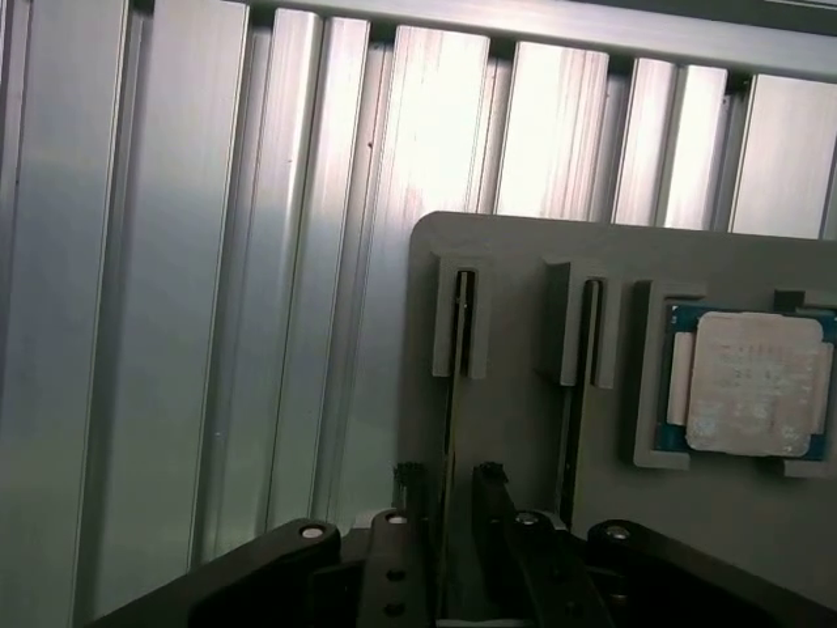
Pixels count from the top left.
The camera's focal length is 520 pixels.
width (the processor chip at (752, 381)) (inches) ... 1.9
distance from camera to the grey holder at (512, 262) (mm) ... 166
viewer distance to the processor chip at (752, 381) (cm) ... 15.3
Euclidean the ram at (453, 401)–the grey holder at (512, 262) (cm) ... 4.9
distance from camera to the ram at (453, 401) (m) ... 0.151
